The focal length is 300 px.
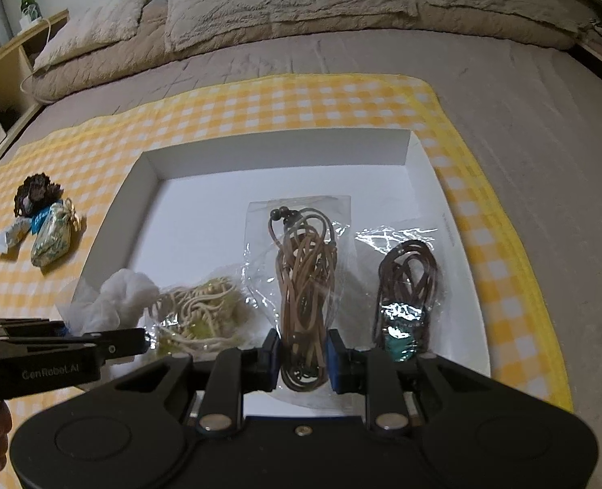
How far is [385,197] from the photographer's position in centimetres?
29.6

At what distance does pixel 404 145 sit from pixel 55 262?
455 mm

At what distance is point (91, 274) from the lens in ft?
0.750

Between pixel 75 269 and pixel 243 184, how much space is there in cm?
23.0

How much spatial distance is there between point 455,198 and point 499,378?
7.48 inches

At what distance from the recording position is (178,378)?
7.2 centimetres

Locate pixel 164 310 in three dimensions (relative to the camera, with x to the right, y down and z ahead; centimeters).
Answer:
(-10.1, 4.8, 20.4)

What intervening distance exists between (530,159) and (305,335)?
0.408 meters

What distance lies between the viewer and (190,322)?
20.0 cm

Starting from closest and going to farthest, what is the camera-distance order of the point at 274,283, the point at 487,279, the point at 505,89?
the point at 274,283 → the point at 487,279 → the point at 505,89

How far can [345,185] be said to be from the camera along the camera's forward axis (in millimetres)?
310

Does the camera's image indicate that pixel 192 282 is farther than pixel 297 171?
No

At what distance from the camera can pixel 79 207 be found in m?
0.355

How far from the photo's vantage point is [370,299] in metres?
0.227

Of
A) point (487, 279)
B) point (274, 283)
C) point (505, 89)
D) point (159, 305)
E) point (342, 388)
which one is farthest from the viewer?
point (505, 89)

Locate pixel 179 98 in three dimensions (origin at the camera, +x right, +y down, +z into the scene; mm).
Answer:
(-229, -277, 487)

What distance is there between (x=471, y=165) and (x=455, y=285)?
0.199 meters

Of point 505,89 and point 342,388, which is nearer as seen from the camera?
point 342,388

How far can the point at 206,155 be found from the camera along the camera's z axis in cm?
32.3

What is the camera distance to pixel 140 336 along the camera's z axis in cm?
17.3

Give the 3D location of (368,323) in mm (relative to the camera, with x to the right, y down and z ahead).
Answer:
(50, 59, 215)

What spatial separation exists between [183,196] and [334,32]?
648 millimetres
